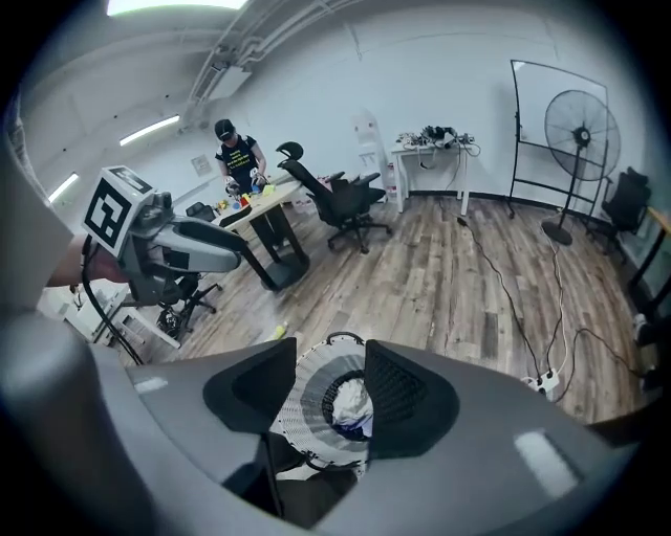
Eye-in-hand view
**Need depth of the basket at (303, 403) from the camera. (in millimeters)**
The depth is 477 millimeters.

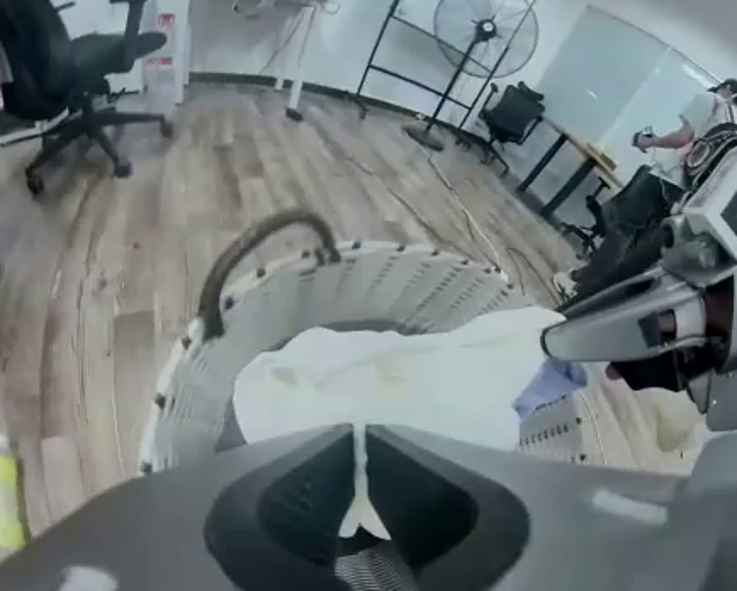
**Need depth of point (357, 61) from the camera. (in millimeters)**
The depth is 1772 millimeters.

